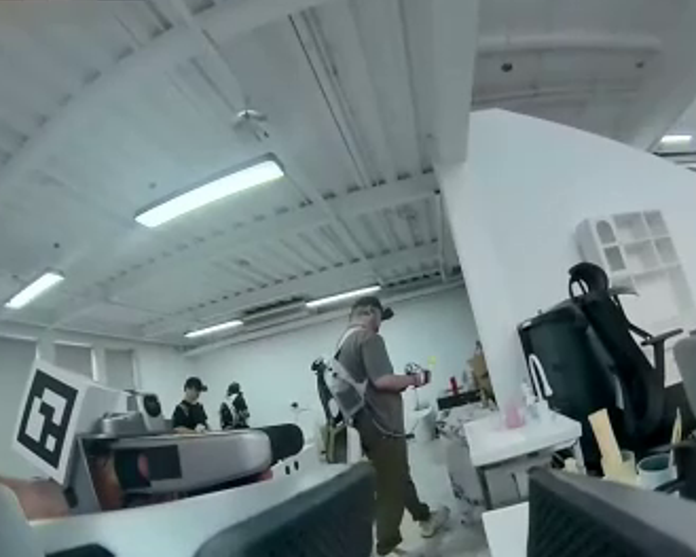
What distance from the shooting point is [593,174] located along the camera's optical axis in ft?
8.621

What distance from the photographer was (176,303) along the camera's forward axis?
472.2 cm

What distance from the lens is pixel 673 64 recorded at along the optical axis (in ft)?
10.529

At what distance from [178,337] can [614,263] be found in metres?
5.996

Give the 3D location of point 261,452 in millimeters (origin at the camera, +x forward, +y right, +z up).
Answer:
(171, -53, -96)

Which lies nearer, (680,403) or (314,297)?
(680,403)

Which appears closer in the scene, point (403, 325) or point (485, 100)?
point (403, 325)

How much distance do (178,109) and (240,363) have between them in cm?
378.2

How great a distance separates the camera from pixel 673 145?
163.03 inches

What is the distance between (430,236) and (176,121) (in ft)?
10.014

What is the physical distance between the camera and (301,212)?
121.94 inches

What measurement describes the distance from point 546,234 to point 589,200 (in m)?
0.653

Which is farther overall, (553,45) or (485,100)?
(485,100)

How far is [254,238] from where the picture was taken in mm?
3211

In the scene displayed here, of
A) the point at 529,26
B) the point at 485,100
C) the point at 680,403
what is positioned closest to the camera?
the point at 680,403

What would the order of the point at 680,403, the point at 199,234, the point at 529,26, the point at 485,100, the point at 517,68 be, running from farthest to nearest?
1. the point at 485,100
2. the point at 517,68
3. the point at 529,26
4. the point at 199,234
5. the point at 680,403

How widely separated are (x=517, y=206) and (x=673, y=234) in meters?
1.771

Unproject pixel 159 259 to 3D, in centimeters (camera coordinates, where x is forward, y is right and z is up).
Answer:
(352.2, -209.1, 23.6)

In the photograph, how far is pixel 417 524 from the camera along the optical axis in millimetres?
1981

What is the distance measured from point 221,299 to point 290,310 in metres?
1.082

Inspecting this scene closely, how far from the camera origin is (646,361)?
2.587ft

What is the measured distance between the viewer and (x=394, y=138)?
236.0cm

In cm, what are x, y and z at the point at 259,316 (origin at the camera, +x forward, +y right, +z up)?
(493.6, -135.2, -55.6)
